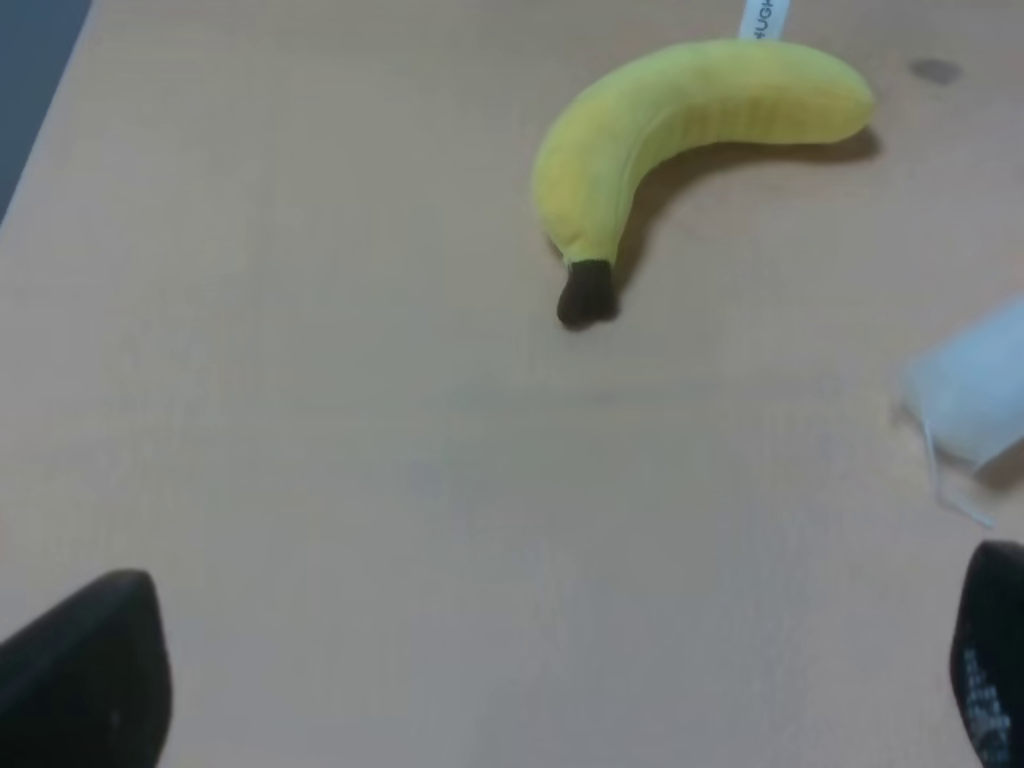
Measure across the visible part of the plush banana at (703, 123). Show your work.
Real size ~ 14.6 cm
Opposite edges: (550, 239), (806, 47)
Size in pixels = sqrt((806 - 550)**2 + (239 - 47)**2) = 320 px
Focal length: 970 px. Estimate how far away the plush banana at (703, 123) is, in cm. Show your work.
Depth = focal length * real size / size in pixels = 970 * 14.6 / 320 = 44.3 cm
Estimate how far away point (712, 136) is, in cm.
45.9
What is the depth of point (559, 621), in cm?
35.3
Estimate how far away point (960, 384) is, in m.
0.359
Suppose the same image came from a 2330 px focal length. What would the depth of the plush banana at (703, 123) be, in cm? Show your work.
Depth = focal length * real size / size in pixels = 2330 * 14.6 / 320 = 106.3 cm
